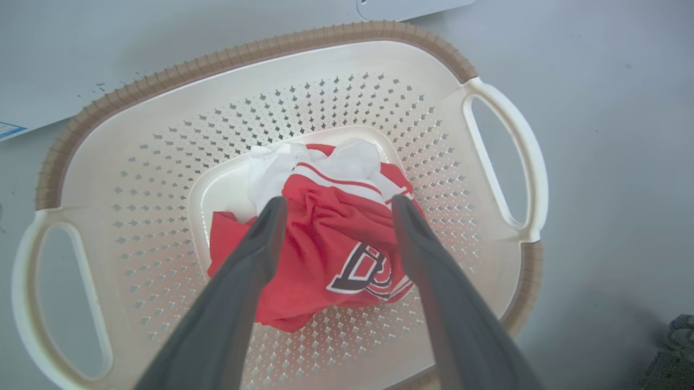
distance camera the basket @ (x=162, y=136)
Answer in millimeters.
Around 213 mm.
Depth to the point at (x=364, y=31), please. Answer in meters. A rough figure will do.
Around 0.18 m.
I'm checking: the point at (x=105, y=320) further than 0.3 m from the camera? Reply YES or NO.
NO.
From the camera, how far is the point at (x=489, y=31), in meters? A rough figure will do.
Around 0.36 m.
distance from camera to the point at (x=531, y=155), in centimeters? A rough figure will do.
Around 17 cm.
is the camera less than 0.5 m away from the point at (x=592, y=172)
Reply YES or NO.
YES.
